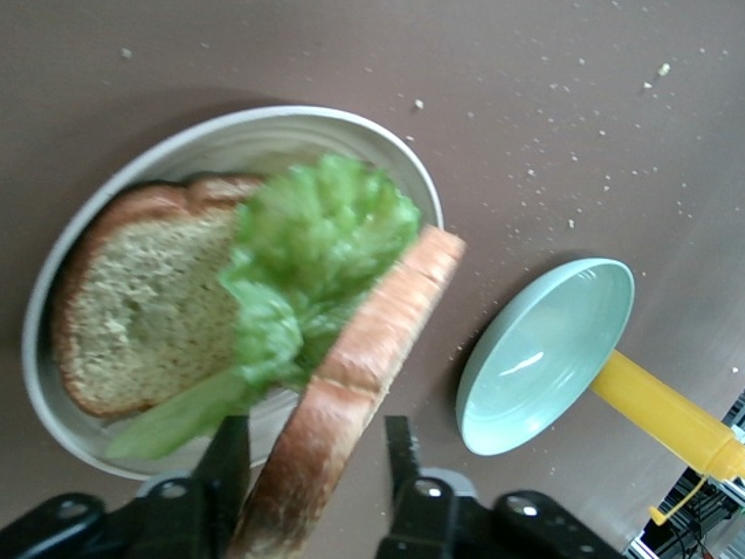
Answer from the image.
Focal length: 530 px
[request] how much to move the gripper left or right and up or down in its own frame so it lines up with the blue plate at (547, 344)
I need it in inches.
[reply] Right: 7.3 in, down: 2.1 in
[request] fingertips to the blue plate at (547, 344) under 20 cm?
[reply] No
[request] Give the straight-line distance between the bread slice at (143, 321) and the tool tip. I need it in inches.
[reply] 3.5 in
